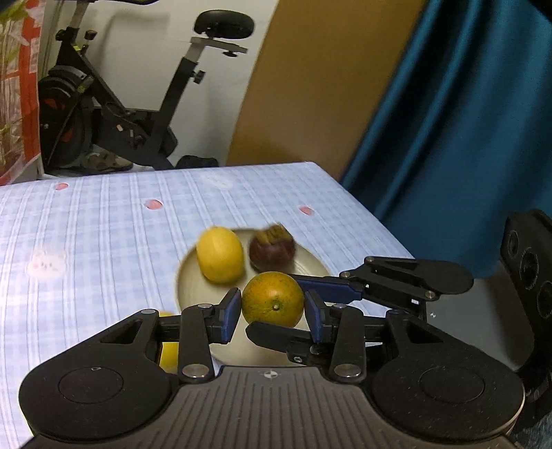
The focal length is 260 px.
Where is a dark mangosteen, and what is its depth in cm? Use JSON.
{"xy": [272, 248], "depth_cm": 29.4}
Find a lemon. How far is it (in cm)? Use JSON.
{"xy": [220, 255], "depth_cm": 26.3}
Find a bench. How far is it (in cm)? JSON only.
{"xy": [104, 225], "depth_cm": 29.5}
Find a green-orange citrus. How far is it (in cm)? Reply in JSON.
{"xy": [273, 299], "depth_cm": 14.9}
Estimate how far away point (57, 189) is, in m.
0.305
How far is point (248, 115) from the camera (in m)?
0.573
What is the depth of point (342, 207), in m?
0.515
